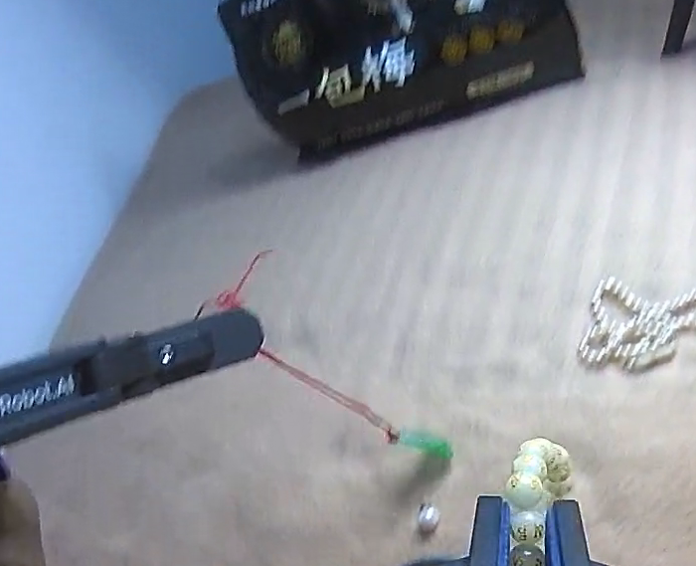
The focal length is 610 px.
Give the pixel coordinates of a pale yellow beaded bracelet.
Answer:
[539, 474]

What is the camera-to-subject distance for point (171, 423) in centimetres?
39.7

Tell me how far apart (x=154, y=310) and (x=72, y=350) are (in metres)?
0.358

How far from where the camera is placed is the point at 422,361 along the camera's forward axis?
30.7 centimetres

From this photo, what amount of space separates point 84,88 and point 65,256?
0.621ft

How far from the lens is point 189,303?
469 millimetres

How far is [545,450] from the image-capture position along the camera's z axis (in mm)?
122

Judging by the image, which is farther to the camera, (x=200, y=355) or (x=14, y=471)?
(x=14, y=471)

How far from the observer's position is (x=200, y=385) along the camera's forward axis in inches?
15.81

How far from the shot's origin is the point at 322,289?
15.24 inches

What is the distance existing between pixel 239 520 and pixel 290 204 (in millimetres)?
243

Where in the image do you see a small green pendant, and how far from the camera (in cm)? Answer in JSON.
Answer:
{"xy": [428, 445], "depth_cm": 27.3}

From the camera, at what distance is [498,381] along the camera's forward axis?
0.902 feet

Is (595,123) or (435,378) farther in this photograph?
(595,123)

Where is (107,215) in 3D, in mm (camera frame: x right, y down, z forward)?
(-284, -82, 675)

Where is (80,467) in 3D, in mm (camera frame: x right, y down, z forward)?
(-221, 134, 440)

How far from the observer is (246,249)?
1.534 feet

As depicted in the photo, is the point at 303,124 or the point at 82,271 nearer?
the point at 303,124

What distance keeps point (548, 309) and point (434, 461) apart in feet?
0.298
